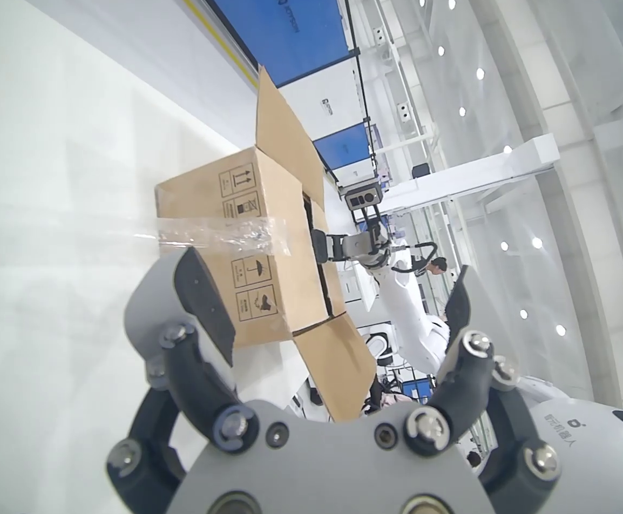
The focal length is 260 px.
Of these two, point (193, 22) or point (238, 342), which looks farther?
point (193, 22)

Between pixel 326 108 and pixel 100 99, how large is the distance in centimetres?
379.7

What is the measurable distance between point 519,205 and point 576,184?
1253 mm

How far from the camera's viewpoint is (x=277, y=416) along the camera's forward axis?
62 millimetres

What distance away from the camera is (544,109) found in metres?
4.618

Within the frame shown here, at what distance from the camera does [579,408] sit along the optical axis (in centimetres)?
36.2

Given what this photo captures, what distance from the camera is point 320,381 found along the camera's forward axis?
0.272m

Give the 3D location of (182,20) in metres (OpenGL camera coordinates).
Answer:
(-0.897, 1.626, -1.717)

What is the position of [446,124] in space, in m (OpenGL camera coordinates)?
(3.492, 3.431, -6.297)

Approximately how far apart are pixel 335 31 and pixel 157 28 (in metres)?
1.751

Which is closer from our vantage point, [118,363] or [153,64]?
[118,363]

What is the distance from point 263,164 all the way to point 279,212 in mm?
62

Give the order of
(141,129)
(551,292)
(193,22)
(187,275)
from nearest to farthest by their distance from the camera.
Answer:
(187,275)
(141,129)
(193,22)
(551,292)

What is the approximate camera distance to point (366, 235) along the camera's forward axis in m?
0.439

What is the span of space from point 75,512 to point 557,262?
8159 mm

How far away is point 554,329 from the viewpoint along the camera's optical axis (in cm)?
556.4

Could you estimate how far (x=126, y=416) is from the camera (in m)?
0.259

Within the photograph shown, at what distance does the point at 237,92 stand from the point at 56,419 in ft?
8.873

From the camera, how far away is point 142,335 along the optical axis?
80 mm

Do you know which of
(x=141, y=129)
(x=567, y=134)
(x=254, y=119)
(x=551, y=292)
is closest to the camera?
(x=141, y=129)

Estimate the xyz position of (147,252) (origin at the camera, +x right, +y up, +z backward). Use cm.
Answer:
(-20.5, 0.5, -33.2)

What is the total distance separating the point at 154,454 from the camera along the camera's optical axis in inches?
2.80
